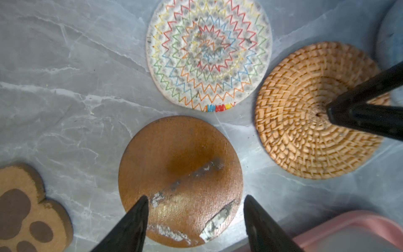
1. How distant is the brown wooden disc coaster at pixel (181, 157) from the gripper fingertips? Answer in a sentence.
Measured from the fingertips, the brown wooden disc coaster at pixel (181, 157) is 3.8cm away.
